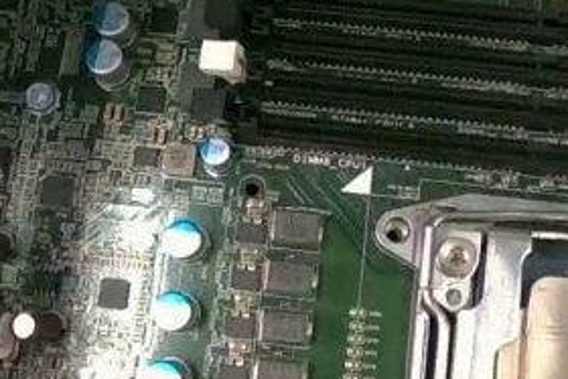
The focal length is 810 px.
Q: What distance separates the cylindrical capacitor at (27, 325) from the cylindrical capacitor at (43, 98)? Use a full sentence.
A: The cylindrical capacitor at (27, 325) and the cylindrical capacitor at (43, 98) sit about 51 mm from each other.
